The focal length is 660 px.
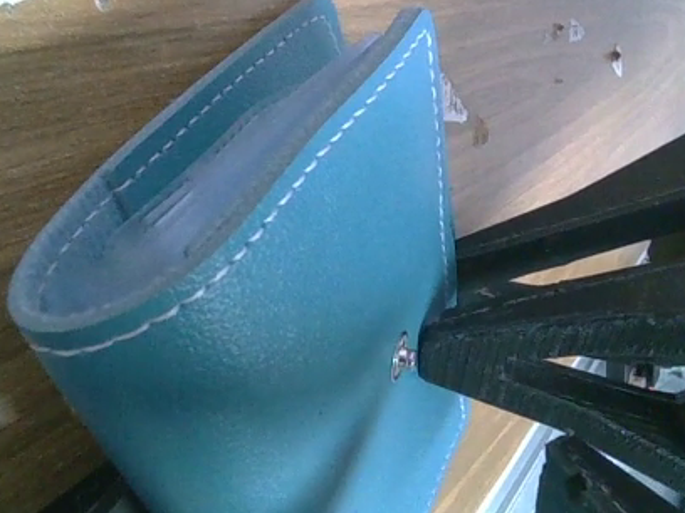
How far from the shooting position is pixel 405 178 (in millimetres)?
98

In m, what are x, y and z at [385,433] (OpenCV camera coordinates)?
(0.007, 0.030, 0.112)

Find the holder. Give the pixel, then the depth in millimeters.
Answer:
(267,339), 74 millimeters

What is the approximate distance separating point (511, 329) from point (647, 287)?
0.024 meters

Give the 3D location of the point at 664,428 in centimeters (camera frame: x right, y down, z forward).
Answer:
(6.5, 3.5, 13.2)

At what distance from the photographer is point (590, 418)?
0.129m

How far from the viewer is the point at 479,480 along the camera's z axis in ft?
0.694

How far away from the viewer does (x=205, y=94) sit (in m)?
0.092

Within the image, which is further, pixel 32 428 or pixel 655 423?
pixel 655 423

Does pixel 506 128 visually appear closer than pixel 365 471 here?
No

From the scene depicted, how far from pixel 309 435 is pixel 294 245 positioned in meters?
0.028

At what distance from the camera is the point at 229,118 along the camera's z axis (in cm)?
9.4

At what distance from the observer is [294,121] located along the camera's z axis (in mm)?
78

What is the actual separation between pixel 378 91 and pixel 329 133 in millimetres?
12

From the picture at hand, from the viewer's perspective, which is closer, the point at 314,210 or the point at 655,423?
the point at 314,210

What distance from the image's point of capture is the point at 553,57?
22.2 cm

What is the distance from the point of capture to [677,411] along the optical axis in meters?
0.136

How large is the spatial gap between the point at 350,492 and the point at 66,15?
7.8cm
